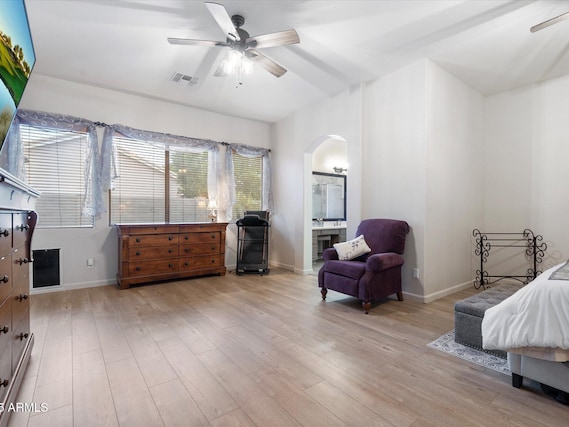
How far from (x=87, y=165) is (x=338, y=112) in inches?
154

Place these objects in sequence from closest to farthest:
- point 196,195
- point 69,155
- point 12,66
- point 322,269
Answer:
point 12,66 → point 322,269 → point 69,155 → point 196,195

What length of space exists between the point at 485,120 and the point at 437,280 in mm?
2798

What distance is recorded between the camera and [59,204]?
169 inches

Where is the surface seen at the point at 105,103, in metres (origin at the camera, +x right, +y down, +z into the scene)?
(-2.74, -1.69, 4.52)

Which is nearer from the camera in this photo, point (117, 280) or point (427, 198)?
point (427, 198)

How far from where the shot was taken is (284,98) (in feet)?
15.7

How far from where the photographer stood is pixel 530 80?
12.8ft

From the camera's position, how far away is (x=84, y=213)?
4.36 m

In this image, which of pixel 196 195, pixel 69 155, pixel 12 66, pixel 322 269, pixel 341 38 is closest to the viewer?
pixel 12 66

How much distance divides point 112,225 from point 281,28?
3.77 m

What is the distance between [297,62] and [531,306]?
3.43 m

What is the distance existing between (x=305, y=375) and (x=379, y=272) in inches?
63.7

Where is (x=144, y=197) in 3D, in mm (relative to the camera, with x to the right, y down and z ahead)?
(-2347, -270, 4923)

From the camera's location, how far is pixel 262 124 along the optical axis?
241 inches

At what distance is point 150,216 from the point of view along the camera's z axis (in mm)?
4979

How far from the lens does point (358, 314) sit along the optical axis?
10.3ft

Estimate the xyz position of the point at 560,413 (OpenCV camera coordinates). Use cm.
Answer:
(154, 112, 153)

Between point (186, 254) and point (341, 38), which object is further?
point (186, 254)

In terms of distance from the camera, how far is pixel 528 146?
4052 millimetres

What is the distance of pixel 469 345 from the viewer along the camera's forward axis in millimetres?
2299

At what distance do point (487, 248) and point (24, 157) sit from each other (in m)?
6.79
